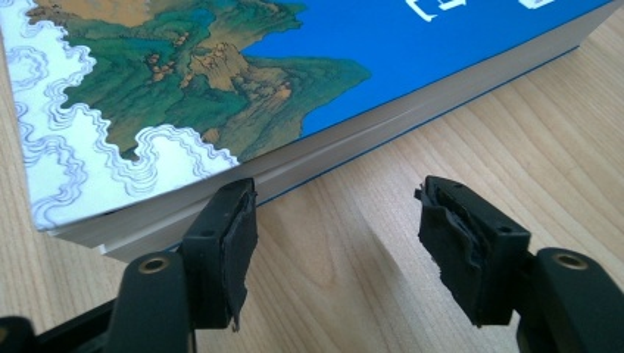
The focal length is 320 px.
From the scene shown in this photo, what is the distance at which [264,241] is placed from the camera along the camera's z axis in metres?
0.116

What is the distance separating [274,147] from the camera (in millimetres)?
94

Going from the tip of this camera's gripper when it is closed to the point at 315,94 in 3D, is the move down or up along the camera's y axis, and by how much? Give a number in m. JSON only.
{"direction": "up", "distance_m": 0.033}

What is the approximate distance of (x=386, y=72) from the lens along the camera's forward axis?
0.358 feet

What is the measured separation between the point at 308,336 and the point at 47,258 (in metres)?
0.092

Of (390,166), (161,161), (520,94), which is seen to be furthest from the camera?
(520,94)

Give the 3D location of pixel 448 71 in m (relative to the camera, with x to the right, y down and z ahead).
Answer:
(0.048, -0.037, 0.112)

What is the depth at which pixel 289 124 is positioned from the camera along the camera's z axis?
3.86 inches

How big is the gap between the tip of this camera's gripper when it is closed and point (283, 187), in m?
0.021

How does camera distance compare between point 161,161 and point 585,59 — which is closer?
point 161,161

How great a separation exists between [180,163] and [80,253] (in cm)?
5.6

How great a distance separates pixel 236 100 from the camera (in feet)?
0.329

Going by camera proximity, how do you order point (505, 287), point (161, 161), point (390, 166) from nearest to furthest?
point (505, 287), point (161, 161), point (390, 166)

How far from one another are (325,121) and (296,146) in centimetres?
1.2

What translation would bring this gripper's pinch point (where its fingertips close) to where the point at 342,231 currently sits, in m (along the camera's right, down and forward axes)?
(0.003, 0.014, 0.008)

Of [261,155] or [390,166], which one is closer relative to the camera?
[261,155]

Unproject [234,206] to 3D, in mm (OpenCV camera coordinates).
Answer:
(-18, 7, 73)

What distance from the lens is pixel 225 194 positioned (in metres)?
0.078

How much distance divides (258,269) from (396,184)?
0.064 meters

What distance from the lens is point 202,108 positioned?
0.099 m

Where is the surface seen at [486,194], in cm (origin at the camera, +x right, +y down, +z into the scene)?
(7.3, 0.8, 13.2)

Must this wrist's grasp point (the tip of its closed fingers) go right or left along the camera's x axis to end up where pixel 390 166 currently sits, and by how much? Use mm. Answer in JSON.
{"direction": "right", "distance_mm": 24}

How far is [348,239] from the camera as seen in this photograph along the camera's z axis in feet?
0.392

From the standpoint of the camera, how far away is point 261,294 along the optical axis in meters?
0.109

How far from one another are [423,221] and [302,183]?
0.162 feet

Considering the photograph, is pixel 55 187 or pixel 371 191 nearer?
pixel 55 187

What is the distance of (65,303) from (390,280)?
0.109 m
